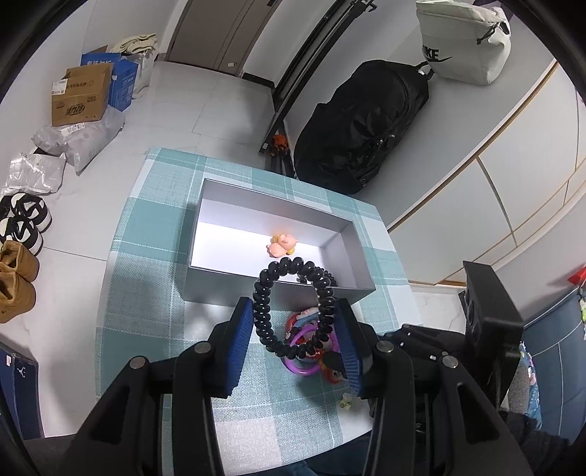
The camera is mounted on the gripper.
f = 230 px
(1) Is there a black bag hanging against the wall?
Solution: Yes, a black bag is hanging against the wall.
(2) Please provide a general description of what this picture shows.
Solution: A black gripper holds a loop of dark beads in front of an open grey box on a table with a checked cloth, with a black bag hanging on the wall and shoes and bags on the floor beyond.
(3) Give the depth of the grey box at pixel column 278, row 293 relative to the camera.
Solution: About 18.6 centimetres.
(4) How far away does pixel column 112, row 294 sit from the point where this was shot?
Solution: About 14.6 centimetres.
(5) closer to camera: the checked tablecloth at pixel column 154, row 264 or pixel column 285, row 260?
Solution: Pixel column 285, row 260.
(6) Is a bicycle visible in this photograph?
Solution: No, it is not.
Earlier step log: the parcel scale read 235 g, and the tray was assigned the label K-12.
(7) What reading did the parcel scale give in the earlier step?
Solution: 235 g
